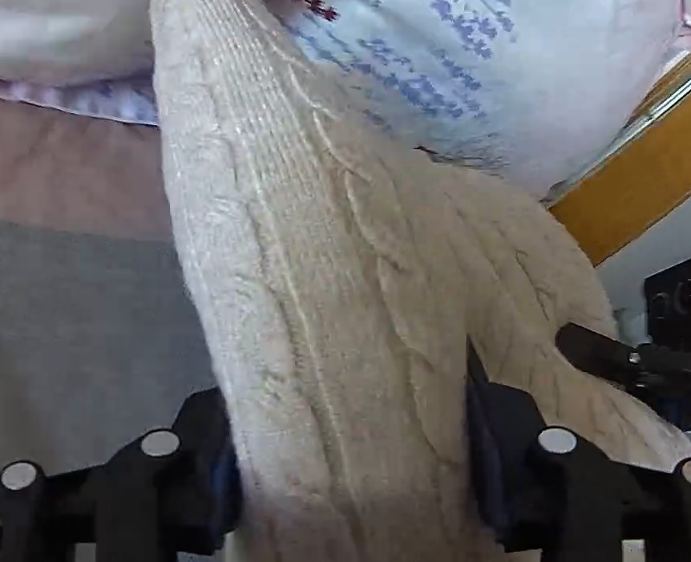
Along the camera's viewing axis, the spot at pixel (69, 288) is 17.1 cm out.
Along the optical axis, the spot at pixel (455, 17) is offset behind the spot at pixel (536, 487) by 19.6 cm.
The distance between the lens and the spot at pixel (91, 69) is 19.6 cm.
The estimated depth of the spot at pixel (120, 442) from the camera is 15.4 cm.
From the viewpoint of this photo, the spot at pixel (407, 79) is 30.7 cm away.
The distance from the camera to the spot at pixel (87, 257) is 18.4 cm.
